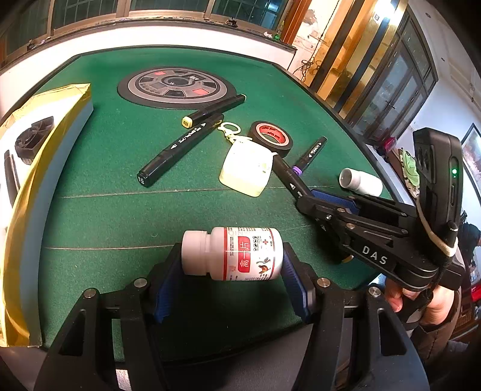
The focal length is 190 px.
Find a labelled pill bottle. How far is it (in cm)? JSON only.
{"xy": [233, 254], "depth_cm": 9.7}
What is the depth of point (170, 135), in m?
0.188
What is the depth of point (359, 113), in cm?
201.3
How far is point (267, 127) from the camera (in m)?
0.230
